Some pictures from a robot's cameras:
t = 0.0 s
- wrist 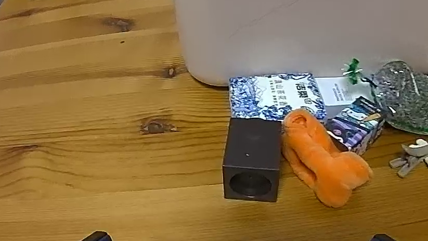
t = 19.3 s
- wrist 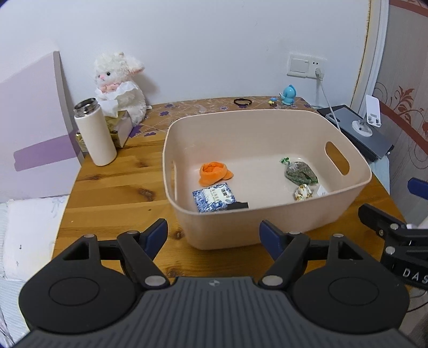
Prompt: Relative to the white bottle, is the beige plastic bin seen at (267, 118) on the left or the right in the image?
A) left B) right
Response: B

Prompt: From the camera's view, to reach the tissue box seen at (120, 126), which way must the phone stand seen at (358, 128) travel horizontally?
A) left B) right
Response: A

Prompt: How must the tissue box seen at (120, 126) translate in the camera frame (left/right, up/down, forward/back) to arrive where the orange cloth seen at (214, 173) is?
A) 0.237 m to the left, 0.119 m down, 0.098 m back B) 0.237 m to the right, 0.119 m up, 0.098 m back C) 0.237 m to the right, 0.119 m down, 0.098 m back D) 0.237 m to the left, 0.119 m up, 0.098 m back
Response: C

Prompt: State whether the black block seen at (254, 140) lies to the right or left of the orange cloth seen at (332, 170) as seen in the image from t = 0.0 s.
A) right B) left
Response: B

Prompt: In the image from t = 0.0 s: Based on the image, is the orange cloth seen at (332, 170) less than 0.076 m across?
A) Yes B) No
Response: A

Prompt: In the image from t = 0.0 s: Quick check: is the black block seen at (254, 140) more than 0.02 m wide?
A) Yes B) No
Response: A

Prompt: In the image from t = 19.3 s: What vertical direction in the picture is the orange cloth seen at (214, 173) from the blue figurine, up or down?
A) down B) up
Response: A

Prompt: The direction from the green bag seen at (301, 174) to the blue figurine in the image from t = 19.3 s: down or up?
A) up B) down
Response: A

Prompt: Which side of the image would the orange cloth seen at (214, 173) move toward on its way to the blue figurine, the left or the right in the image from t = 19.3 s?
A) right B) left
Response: A

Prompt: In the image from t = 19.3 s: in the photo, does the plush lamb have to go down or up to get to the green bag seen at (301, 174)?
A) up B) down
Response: B

